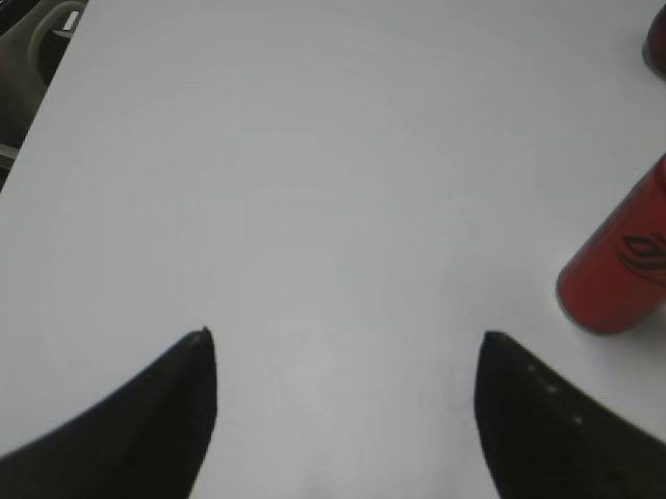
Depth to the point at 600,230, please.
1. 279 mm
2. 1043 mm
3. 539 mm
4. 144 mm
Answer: 1. 279 mm
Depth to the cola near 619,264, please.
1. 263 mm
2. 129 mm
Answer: 1. 263 mm
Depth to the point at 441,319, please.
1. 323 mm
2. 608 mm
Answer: 1. 323 mm
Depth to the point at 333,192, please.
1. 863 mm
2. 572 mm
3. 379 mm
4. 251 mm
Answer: 3. 379 mm
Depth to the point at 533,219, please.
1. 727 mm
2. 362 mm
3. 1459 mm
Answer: 2. 362 mm
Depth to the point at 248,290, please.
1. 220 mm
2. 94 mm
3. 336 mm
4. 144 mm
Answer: 3. 336 mm
